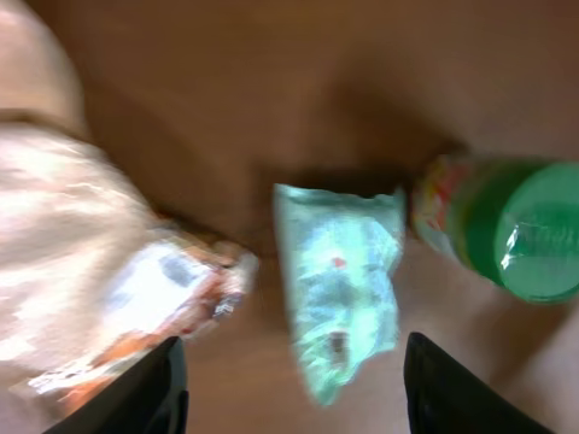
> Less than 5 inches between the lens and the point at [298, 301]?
No
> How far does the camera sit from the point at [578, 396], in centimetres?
31.4 centimetres
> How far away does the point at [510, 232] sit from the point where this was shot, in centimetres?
16.9 centimetres
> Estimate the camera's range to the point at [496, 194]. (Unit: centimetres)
17.4 centimetres
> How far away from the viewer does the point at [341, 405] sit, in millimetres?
277 millimetres
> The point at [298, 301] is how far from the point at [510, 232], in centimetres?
11.0 centimetres
